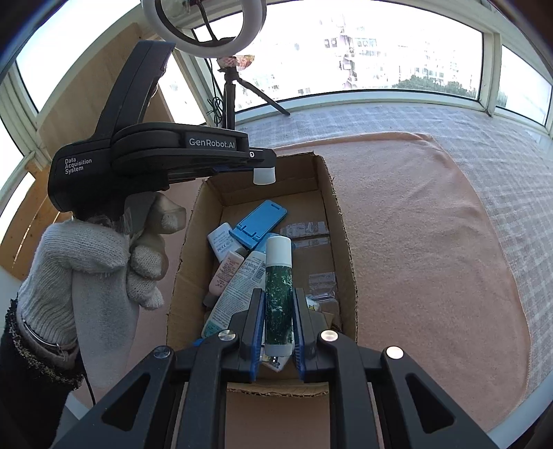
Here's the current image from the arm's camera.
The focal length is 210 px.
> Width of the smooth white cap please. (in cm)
1.5
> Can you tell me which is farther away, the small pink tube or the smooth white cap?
small pink tube
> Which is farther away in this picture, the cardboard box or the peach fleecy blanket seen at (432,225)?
peach fleecy blanket
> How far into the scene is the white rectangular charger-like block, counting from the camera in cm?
25.9
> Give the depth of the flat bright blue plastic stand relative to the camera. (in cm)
26.8
